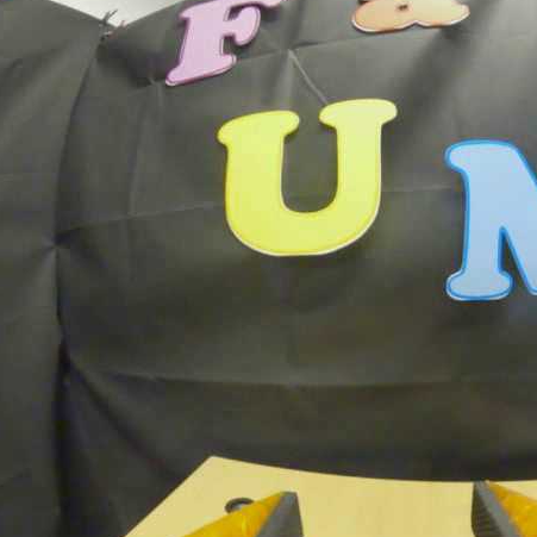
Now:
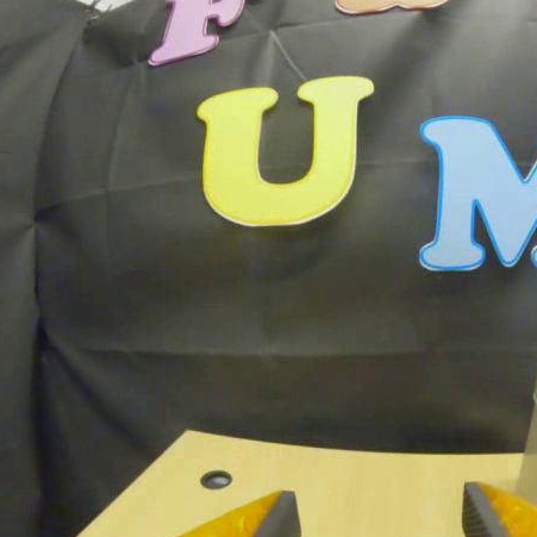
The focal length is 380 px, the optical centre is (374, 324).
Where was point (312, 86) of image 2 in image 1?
[334, 109]
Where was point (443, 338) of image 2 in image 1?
[471, 368]
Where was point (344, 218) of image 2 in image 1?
[370, 247]
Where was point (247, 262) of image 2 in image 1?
[271, 290]
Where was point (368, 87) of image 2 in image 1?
[391, 110]
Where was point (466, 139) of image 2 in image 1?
[492, 164]
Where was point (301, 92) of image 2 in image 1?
[323, 115]
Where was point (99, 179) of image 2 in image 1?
[119, 203]
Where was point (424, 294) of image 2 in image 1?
[451, 324]
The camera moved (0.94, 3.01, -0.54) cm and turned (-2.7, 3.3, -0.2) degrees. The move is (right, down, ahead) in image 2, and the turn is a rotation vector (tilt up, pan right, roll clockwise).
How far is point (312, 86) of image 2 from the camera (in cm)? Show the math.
Match in image 1: (334, 109)
Lens distortion: too large to triangulate
Estimated depth ≈ 59.0 cm
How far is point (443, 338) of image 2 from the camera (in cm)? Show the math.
Match in image 1: (471, 368)
Lens distortion: too large to triangulate
Estimated depth ≈ 69.5 cm
